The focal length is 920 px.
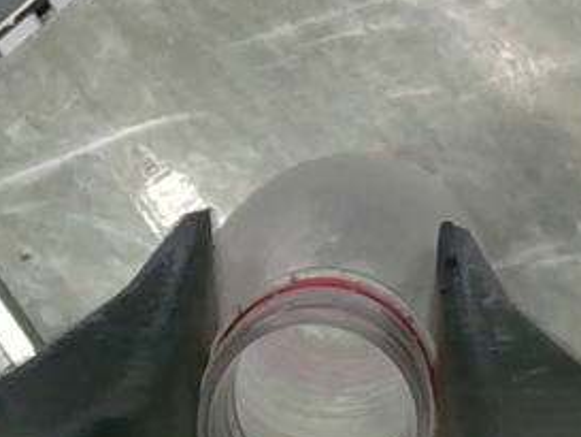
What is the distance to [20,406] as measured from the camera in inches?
3.05

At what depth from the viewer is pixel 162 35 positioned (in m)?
0.355

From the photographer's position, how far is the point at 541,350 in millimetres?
93

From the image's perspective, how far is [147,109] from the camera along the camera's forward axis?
0.359 m

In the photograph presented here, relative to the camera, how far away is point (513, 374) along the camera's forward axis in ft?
0.277

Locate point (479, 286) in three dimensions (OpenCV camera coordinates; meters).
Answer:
(0.023, 0.008, 0.111)

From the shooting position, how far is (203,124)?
35.4cm

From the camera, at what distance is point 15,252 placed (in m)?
0.378

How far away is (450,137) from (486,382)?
255 millimetres

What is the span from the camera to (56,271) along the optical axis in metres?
0.374

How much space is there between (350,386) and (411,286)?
0.057ft

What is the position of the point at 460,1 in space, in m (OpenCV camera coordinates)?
(0.062, -0.079, 0.326)

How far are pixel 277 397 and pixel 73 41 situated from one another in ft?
0.910

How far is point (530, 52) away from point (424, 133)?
0.048 meters

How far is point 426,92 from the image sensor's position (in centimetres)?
33.1

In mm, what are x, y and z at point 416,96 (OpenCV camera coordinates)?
(47, -45, 333)
